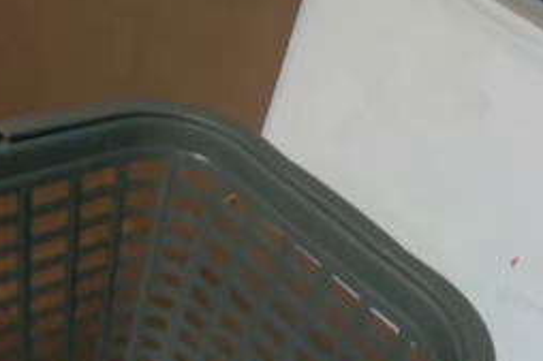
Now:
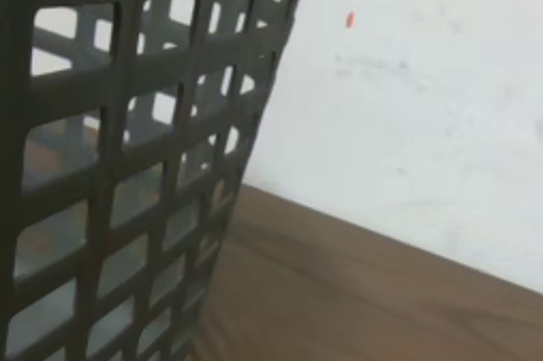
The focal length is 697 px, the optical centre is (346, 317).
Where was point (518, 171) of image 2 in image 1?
out of view
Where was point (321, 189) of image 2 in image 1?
out of view
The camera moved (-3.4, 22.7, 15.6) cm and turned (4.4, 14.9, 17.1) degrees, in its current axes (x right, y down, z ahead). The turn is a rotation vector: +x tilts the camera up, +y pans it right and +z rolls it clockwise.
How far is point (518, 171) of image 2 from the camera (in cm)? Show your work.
Match in image 1: out of view, so can't triangulate
Depth by eye ≈ 58.7 cm
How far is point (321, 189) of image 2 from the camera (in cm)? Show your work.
Match in image 1: out of view, so can't triangulate
Depth by eye ≈ 64.5 cm
